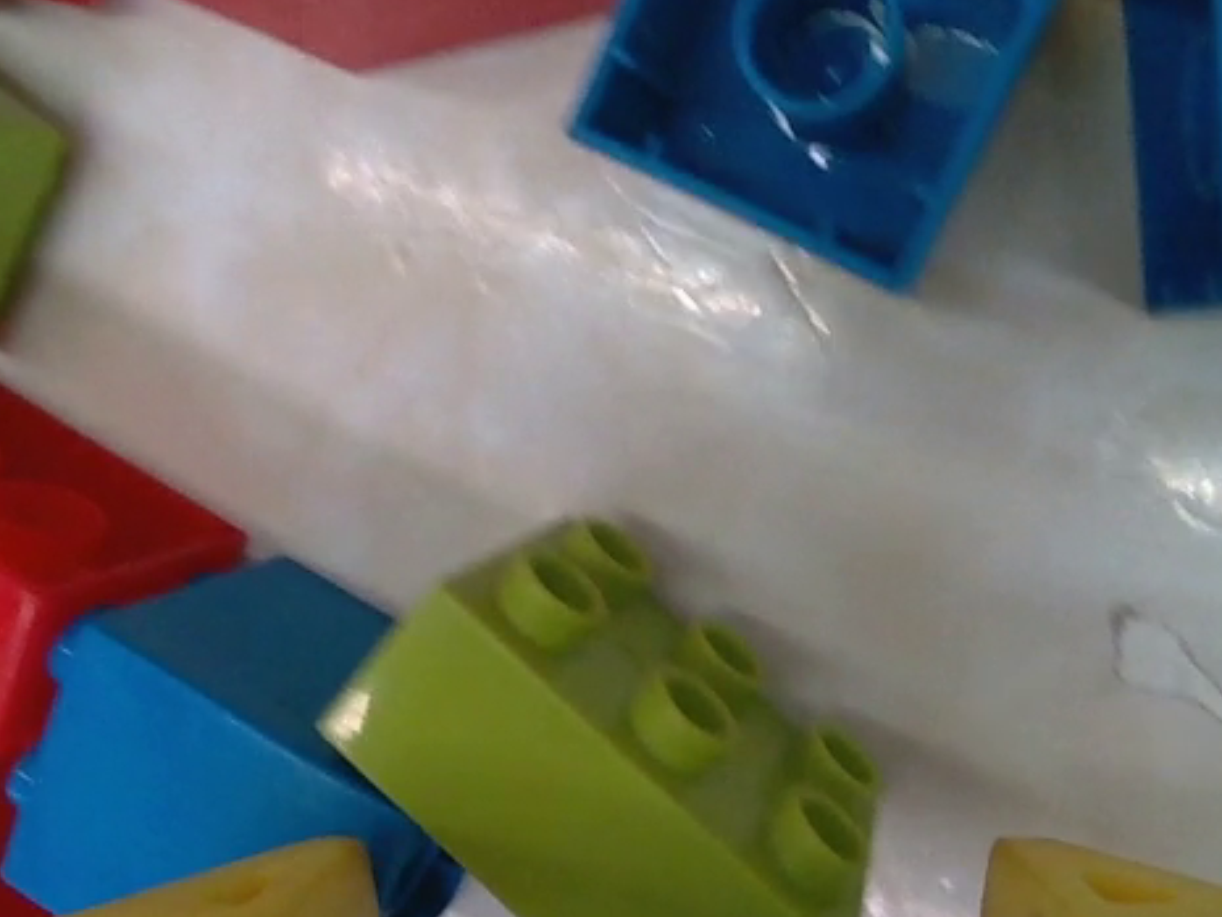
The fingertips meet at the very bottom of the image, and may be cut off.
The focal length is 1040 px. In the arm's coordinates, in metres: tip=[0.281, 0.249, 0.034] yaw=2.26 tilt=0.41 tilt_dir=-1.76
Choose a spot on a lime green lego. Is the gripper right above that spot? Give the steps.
Lime green lego: at (595, 750)
Where the gripper would land: (680, 890)
Offset right in the picture ≈ -0.006 m
Offset up in the picture ≈ 0.015 m
Picture right, in the arm's axes = (cos(yaw), sin(yaw)) = (cos(2.26), sin(2.26)) = (-0.636, 0.772)
Picture up, in the arm's axes = (-sin(yaw), cos(yaw)) = (-0.772, -0.636)
Move = offset right × picture right + offset up × picture up = -0.006 × (-0.636, 0.772) + 0.015 × (-0.772, -0.636) = (-0.008, -0.014) m
Goal = tip + move = (0.281, 0.249) + (-0.008, -0.014) = (0.273, 0.235) m
Distance to move = √((-0.008)² + (-0.014)²) = 0.016 m
Lined up (within 0.02 m)? 0.016 < 0.02, so yes
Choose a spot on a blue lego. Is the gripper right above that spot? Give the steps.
Blue lego: at (834, 17)
Where the gripper would land: (680, 890)
Offset right in the picture ≈ 0.012 m
Offset up in the picture ≈ 0.077 m
Picture right, in the arm's axes = (cos(yaw), sin(yaw)) = (cos(2.26), sin(2.26)) = (-0.636, 0.772)
Picture up, in the arm's axes = (-sin(yaw), cos(yaw)) = (-0.772, -0.636)
Move = offset right × picture right + offset up × picture up = 0.012 × (-0.636, 0.772) + 0.077 × (-0.772, -0.636) = (-0.067, -0.040) m
Goal = tip + move = (0.281, 0.249) + (-0.067, -0.040) = (0.214, 0.209) m
Distance to move = √((-0.067)² + (-0.040)²) = 0.078 m
Lined up (within 0.02 m)? 0.078 ≥ 0.02, so no
